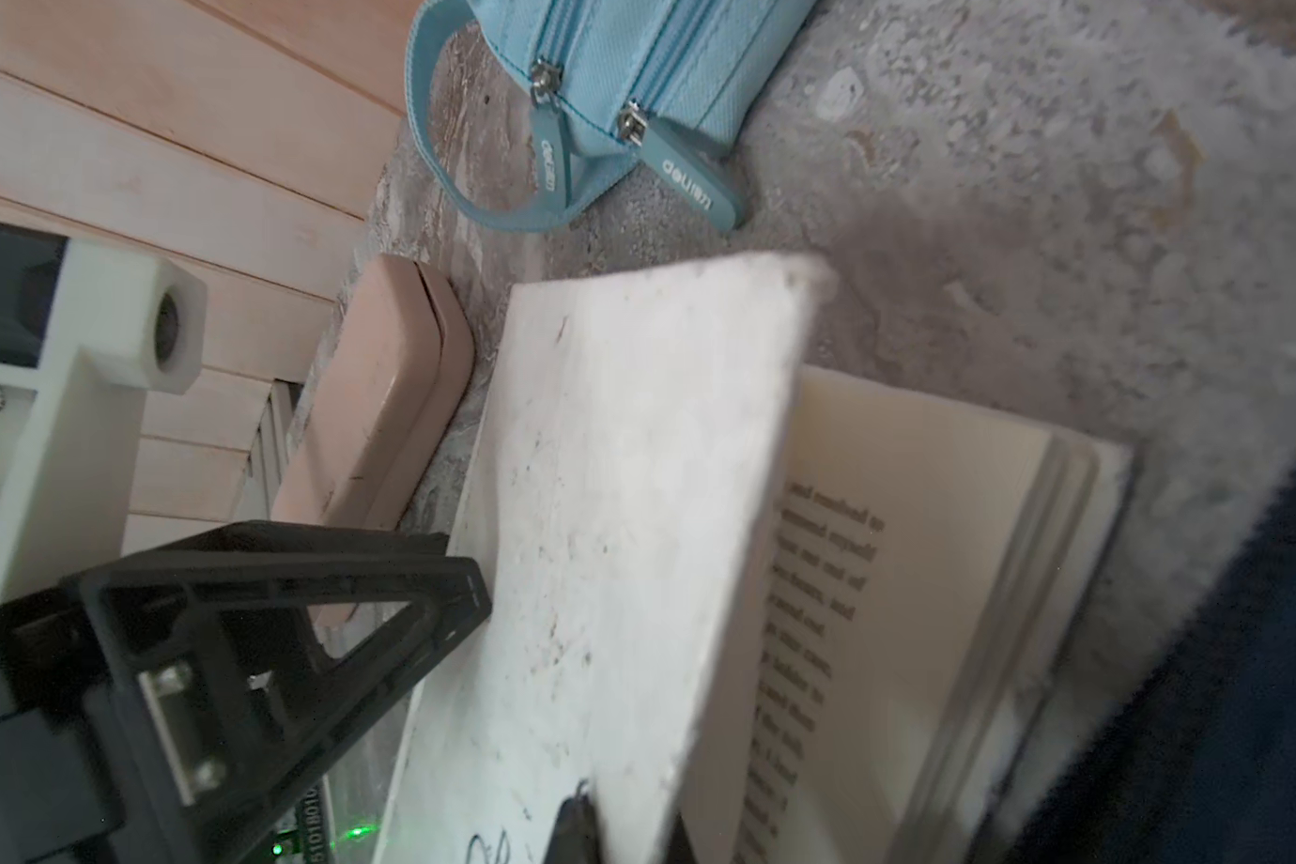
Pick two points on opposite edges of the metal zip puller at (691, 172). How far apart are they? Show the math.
True span ≈ 3.9 cm
Edges: (622, 109), (742, 219)
Apparent span = √((742 − 622)² + (219 − 109)²) = 163 px
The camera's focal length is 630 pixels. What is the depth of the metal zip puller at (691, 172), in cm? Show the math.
Distance from the camera = focal length × true span / apparent span = 630 × 3.9 / 163 = 15.1 cm
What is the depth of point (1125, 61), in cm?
9.5
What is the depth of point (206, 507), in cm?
53.9
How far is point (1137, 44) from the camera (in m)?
0.094
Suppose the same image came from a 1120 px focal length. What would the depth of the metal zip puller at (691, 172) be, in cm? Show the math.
Distance from the camera = focal length × true span / apparent span = 1120 × 3.9 / 163 = 26.8 cm
